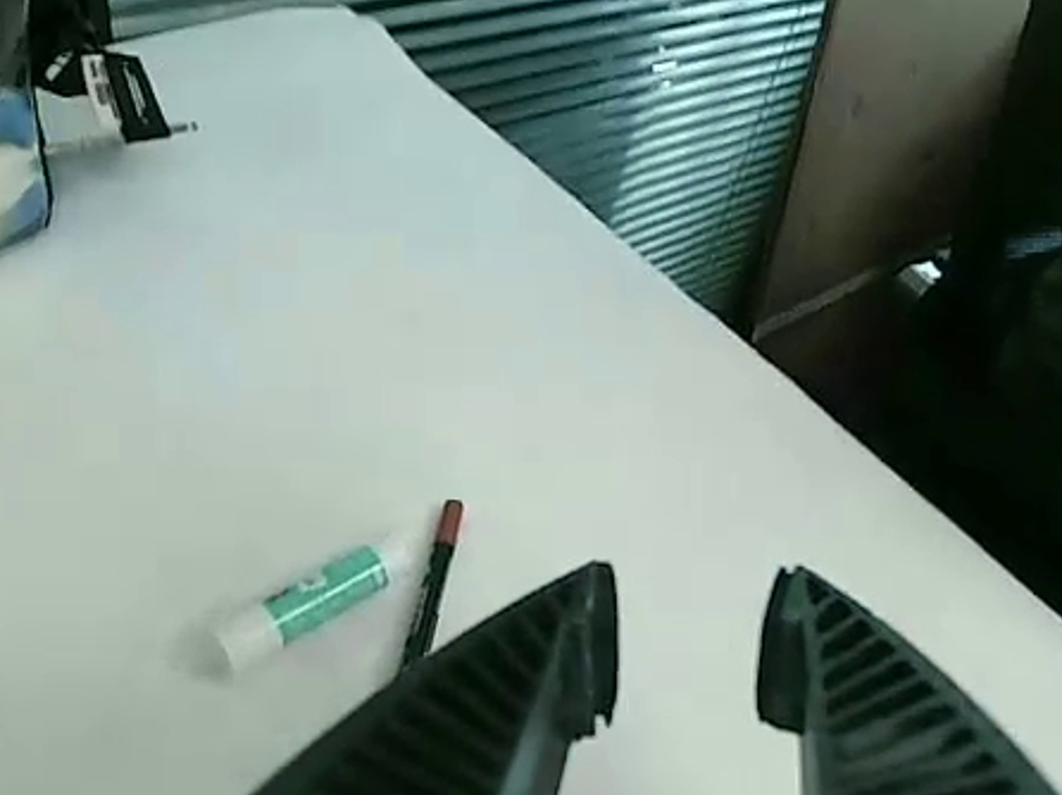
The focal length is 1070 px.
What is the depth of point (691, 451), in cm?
51.4
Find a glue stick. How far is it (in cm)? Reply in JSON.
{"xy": [353, 577], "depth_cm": 41.0}
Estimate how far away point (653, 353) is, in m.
0.550
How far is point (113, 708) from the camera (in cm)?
36.6
